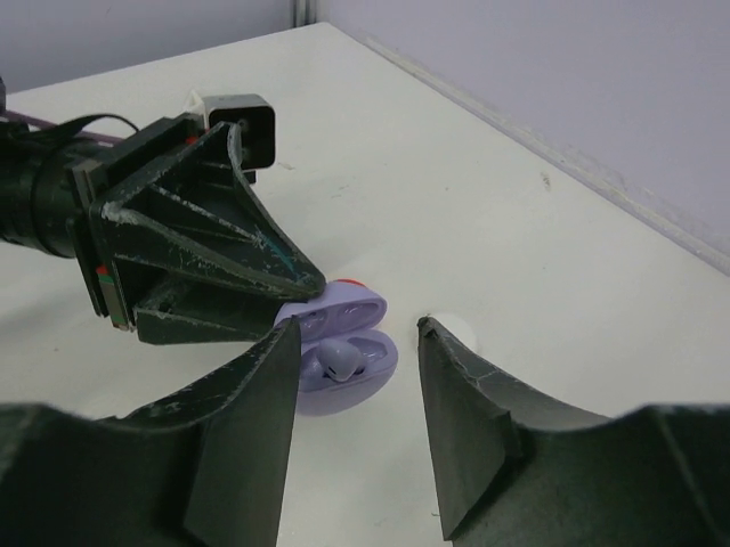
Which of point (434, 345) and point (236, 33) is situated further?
point (236, 33)

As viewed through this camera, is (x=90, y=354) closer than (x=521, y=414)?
No

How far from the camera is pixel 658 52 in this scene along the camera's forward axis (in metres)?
0.406

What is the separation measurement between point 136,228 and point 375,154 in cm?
37.4

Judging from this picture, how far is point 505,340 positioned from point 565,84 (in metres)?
0.306

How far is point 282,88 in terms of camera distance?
0.562 meters

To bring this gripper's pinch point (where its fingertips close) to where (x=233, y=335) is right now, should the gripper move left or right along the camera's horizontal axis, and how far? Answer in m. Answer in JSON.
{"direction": "left", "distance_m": 0.050}

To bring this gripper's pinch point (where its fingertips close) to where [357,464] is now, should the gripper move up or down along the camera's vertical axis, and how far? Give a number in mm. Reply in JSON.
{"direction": "down", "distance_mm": 106}

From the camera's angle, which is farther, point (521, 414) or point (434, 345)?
point (434, 345)

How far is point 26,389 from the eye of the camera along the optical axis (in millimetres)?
290

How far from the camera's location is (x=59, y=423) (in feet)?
0.118

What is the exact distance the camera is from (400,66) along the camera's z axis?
0.633 m

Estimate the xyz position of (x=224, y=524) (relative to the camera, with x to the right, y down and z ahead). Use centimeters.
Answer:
(-2.3, 4.1, 7.2)

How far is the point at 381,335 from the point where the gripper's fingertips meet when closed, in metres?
0.030

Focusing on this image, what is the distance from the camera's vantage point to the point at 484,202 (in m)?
0.469

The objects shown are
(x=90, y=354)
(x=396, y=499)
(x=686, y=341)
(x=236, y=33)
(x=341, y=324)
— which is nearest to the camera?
(x=341, y=324)

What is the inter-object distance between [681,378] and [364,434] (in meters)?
0.267

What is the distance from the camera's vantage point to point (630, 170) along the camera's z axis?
1.554ft

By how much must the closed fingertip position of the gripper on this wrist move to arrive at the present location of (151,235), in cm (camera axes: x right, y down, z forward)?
(-7.4, -3.1, 0.7)

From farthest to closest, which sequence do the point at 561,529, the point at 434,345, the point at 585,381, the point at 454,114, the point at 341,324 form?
the point at 454,114 → the point at 585,381 → the point at 341,324 → the point at 434,345 → the point at 561,529

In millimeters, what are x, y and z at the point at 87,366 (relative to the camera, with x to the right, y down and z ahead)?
(-191, 63, 304)

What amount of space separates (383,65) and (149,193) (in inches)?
21.55

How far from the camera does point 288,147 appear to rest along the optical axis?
0.487 meters

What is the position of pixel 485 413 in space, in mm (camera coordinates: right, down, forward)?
(19, 22, 72)

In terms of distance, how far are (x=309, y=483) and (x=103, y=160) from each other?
21.4 centimetres

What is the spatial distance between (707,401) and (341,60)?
57.8cm

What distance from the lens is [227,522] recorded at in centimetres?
7.3
